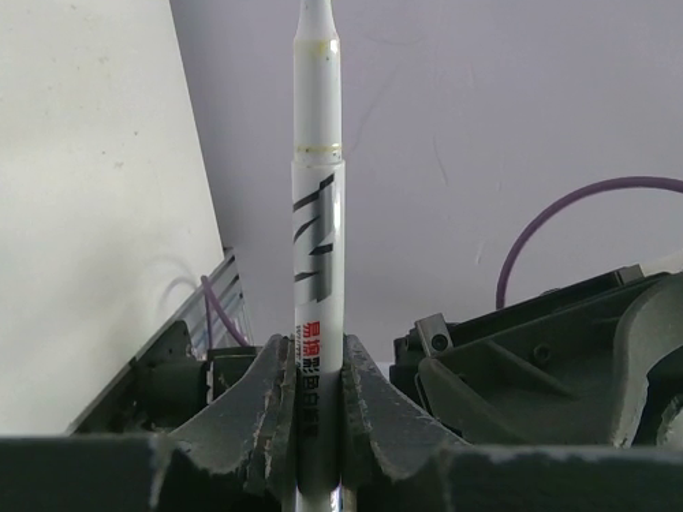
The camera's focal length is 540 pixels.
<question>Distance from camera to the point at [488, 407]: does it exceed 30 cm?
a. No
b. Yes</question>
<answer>a</answer>
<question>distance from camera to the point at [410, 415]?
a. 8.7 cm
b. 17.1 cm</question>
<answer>a</answer>
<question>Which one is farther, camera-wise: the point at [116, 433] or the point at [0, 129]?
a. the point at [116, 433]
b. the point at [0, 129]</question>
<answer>a</answer>
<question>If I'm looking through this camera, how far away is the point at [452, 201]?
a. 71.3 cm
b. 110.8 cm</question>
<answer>a</answer>
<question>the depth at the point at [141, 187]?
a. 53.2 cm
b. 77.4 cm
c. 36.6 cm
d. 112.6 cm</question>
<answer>a</answer>
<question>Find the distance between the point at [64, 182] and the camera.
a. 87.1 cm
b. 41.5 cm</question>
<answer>b</answer>
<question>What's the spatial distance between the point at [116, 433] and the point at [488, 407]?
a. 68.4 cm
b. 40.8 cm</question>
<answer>b</answer>
